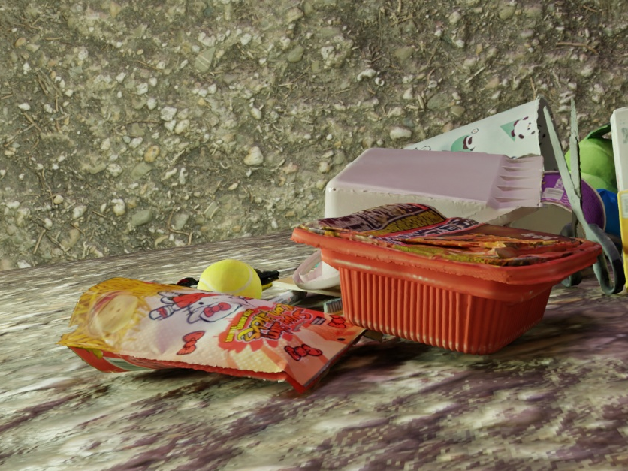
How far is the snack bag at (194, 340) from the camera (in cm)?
49.7
